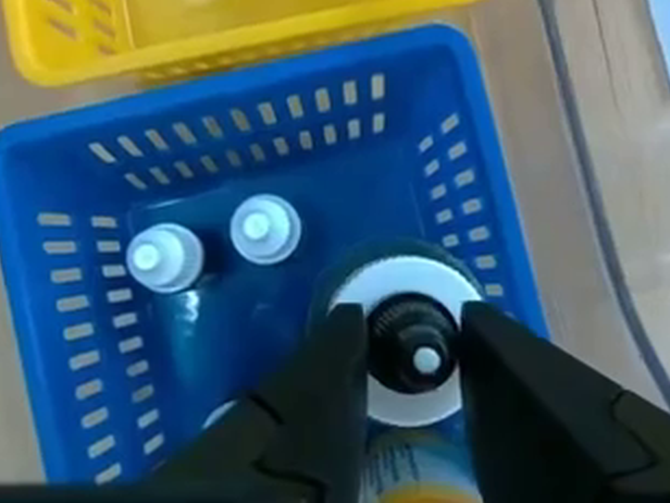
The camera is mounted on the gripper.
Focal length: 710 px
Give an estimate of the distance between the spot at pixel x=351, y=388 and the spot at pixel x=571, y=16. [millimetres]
About 173mm

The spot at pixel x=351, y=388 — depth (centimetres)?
About 8.1cm

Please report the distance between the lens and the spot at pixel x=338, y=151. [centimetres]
About 20.8cm

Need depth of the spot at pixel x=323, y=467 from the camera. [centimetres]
About 6.4cm

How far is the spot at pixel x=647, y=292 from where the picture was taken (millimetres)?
About 210mm

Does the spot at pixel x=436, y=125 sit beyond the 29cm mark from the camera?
No

